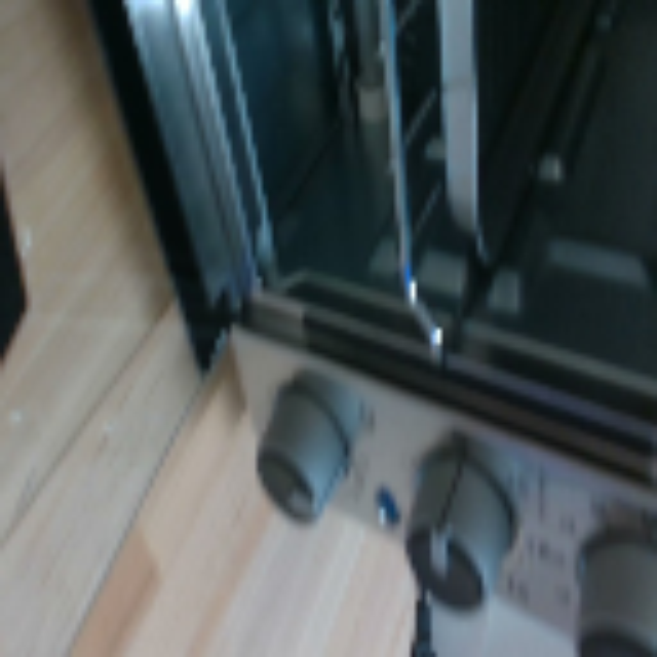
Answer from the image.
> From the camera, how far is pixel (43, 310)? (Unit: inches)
7.9
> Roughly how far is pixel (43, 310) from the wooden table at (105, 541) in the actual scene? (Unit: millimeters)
76
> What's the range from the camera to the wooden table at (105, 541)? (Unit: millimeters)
241
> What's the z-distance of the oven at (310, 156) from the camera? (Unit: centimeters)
27.2
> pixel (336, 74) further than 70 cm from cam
no
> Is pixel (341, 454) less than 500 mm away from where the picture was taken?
yes
